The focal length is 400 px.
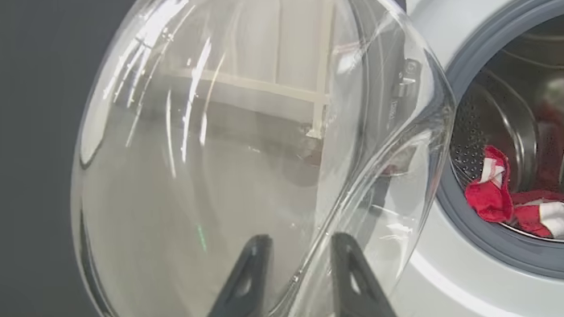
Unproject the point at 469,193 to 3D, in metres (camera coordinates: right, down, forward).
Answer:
(0.261, 0.050, 0.529)

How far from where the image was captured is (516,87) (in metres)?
0.69

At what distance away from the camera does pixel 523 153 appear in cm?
71.1

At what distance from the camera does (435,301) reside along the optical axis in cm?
52.0

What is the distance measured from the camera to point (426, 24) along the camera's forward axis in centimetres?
43.4

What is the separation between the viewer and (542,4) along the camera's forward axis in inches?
14.75

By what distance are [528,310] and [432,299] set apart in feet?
0.39

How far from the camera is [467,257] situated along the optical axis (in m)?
0.50

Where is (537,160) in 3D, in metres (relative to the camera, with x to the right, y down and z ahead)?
(0.477, 0.004, 0.704)

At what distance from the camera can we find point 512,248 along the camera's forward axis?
0.47m

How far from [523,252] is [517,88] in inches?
14.01

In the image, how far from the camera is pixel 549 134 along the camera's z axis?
68.3 centimetres

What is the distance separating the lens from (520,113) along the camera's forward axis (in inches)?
27.48

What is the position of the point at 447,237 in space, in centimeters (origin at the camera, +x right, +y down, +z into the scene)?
(22.1, 10.6, 50.3)
